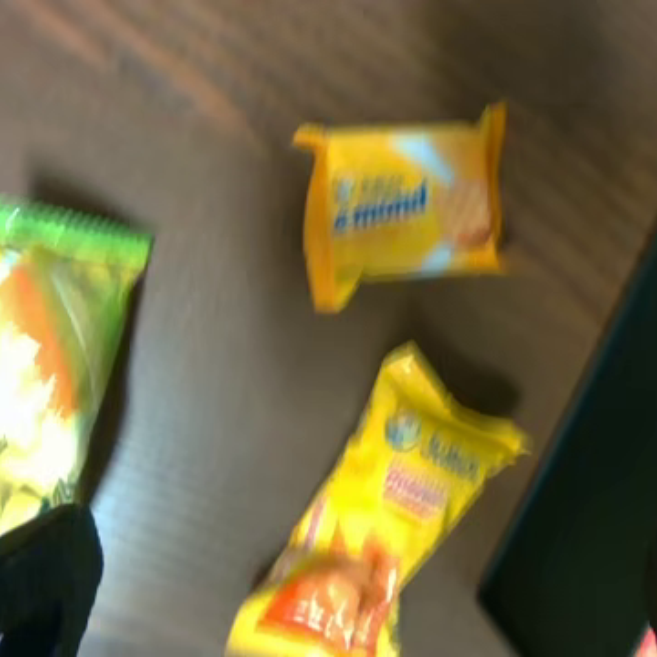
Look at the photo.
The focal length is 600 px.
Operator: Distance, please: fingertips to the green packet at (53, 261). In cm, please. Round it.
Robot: 14 centimetres
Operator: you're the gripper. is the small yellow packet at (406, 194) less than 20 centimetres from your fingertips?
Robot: Yes
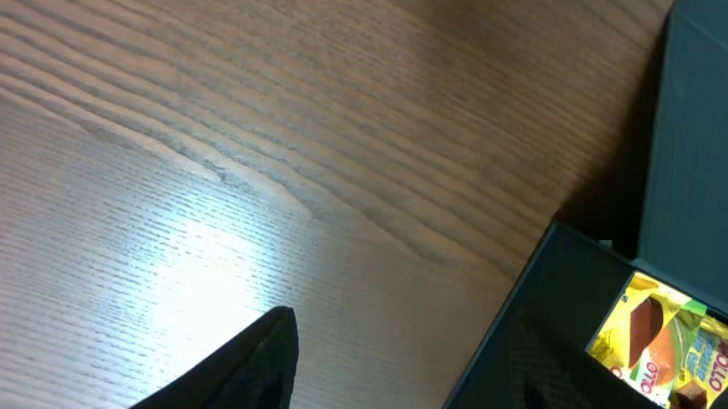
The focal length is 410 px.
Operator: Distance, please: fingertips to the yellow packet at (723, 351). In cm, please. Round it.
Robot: 33 centimetres
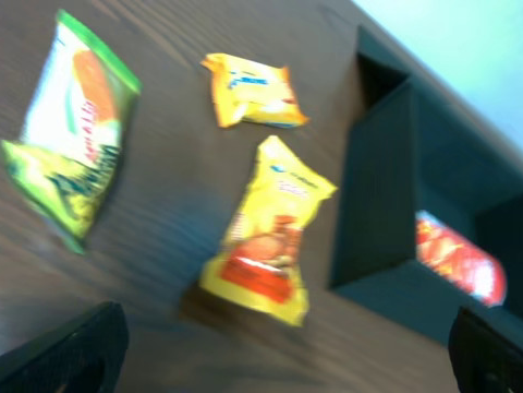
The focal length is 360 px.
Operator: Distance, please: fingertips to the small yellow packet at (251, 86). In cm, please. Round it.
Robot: 21 centimetres
